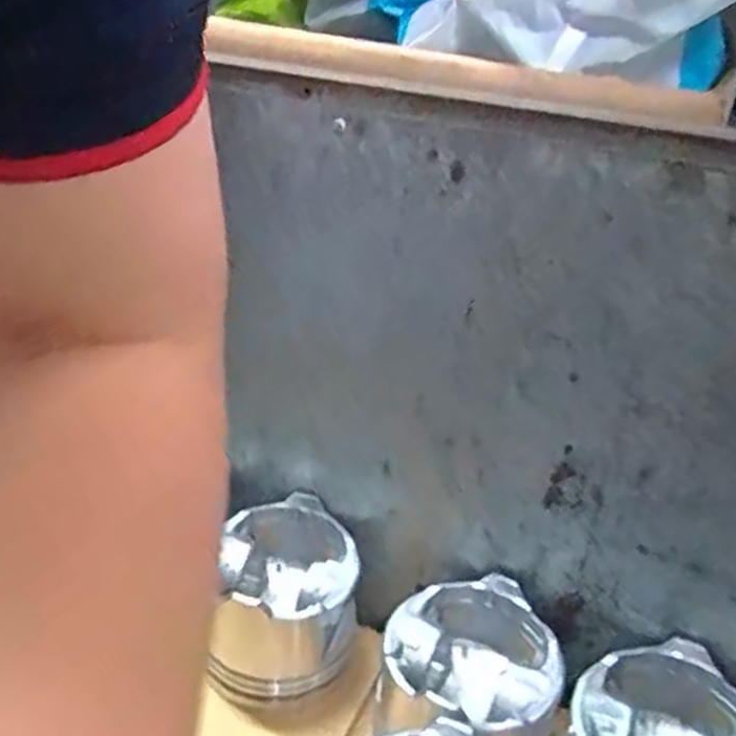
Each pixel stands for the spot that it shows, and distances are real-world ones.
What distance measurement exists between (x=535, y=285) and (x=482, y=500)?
0.145 meters

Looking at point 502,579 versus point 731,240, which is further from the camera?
point 502,579

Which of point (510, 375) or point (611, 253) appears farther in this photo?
point (510, 375)

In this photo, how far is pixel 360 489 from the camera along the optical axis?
54.8cm

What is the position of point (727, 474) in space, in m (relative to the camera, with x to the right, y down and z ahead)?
(0.185, 0.054, 0.440)

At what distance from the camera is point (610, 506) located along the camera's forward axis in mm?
481

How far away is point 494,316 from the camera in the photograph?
17.79 inches

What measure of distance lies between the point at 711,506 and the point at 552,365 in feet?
0.368

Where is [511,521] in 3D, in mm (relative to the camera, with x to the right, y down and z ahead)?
(86, 92, 511)

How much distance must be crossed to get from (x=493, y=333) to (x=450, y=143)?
0.348 feet

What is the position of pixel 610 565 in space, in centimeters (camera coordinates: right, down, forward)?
(14.1, 11.5, 49.8)

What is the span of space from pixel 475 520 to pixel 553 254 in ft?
0.594

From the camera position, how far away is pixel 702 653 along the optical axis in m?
0.484

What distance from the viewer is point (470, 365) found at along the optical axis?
0.468 m

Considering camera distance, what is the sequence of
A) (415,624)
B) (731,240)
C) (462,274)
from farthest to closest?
(415,624) → (462,274) → (731,240)

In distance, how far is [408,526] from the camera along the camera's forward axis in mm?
543

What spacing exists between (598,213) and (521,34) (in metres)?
0.114

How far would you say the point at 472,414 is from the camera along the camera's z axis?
0.479 m

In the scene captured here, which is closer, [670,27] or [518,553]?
[670,27]

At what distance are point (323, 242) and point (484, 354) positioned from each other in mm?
113

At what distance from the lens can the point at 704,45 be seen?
45.1 centimetres

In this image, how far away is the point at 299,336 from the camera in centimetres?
51.5

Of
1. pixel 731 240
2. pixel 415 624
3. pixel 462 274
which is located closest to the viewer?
pixel 731 240
